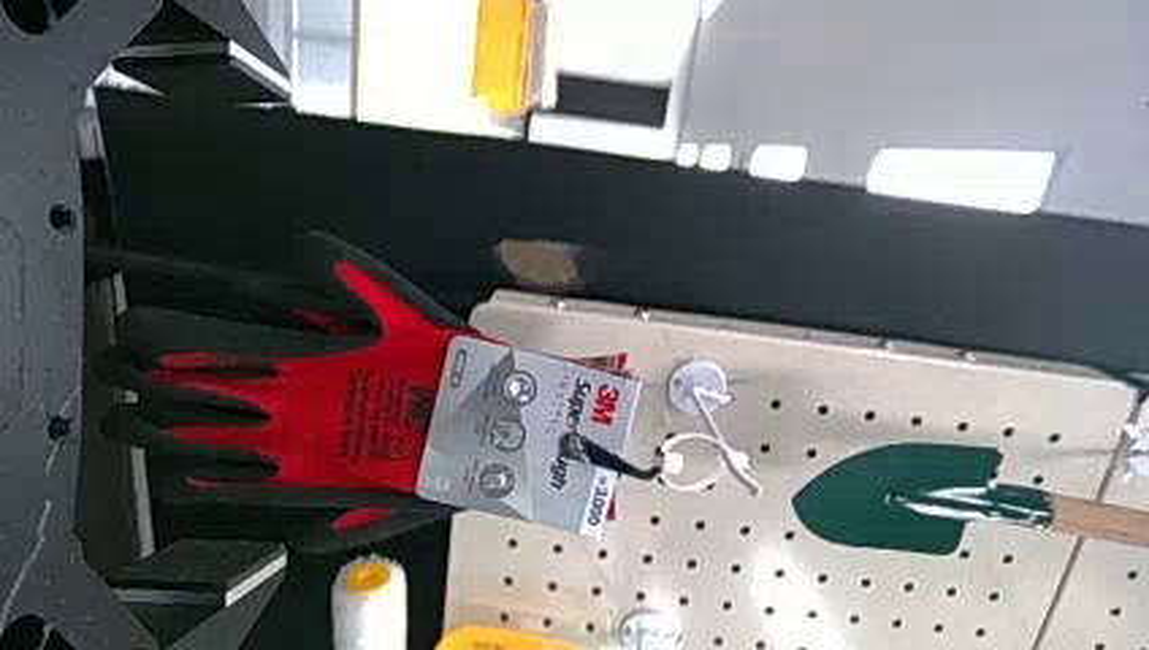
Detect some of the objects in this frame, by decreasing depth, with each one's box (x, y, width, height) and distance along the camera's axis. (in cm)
- beige pegboard: [447, 292, 686, 358], 38.0 cm
- yellow plastic object: [472, 0, 73, 116], 35.2 cm
- white hook: [659, 360, 105, 136], 34.2 cm
- white paint roller: [331, 555, 75, 95], 33.6 cm
- green garden trowel: [794, 444, 355, 111], 26.3 cm
- red and black glove: [100, 233, 377, 317], 25.7 cm

